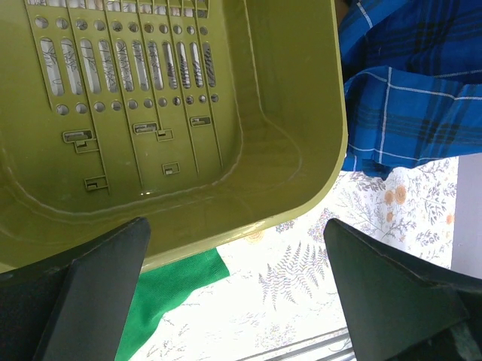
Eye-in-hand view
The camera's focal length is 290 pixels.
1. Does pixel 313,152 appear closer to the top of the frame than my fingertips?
yep
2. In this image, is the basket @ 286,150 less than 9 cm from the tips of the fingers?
nope
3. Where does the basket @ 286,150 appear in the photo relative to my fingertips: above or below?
above
